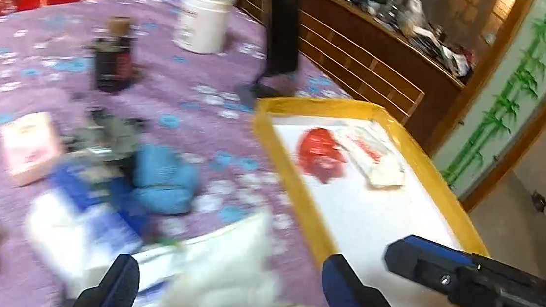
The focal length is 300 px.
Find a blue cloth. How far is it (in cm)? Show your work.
Position in the image: (161, 181)
Edges: (166, 146), (166, 215)
Apparent size = 215 − 146 = 69 px
True size ≈ 5.9 cm
Depth = focal length × true size / apparent size = 300 × 5.9 / 69 = 25.7 cm
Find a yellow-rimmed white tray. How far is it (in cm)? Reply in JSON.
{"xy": [443, 191], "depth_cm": 34.5}
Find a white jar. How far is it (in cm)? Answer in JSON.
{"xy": [203, 20], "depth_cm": 43.9}
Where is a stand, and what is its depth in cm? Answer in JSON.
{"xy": [282, 25], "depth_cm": 35.3}
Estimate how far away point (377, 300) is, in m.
0.08
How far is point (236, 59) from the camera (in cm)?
49.8
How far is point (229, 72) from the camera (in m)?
0.46
